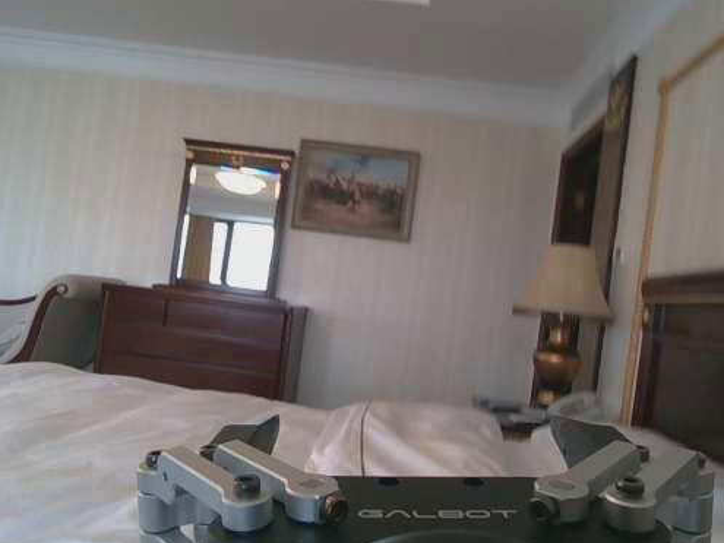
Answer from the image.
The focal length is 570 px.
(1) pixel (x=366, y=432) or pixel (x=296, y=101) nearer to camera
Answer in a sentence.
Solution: Of pixel (x=366, y=432) and pixel (x=296, y=101), the one in front from the camera's view is pixel (x=366, y=432).
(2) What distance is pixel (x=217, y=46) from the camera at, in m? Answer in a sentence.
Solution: Pixel (x=217, y=46) sits 3.66 m from the camera.
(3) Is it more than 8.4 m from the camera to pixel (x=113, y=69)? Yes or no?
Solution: No.
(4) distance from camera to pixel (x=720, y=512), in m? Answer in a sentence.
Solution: The estimated depth of pixel (x=720, y=512) from the camera is 1.03 m.
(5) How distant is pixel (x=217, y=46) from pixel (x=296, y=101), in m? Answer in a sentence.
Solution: The vector from pixel (x=296, y=101) to pixel (x=217, y=46) has a length of 0.58 m.
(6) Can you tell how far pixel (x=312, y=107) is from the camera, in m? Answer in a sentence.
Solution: Pixel (x=312, y=107) sits 3.76 m from the camera.
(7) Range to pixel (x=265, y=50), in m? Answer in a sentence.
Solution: The camera's distance to pixel (x=265, y=50) comes out to 3.63 m.
